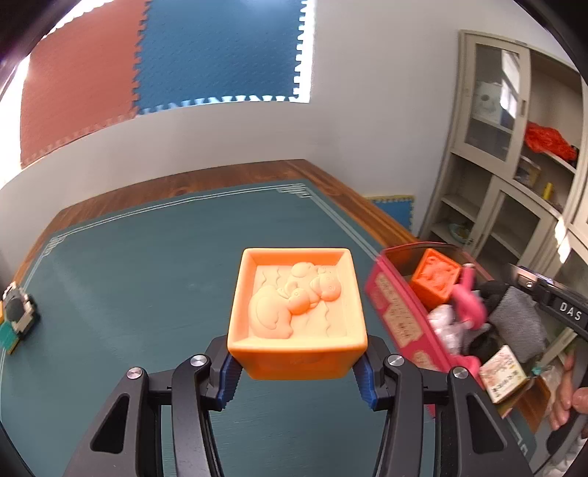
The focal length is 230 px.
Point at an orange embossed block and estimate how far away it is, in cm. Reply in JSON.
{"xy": [297, 323], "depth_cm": 8.8}
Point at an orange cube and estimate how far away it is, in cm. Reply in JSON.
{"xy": [433, 279], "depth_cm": 24.5}
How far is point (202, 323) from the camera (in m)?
0.242
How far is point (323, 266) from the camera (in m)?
0.109
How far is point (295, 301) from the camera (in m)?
0.091
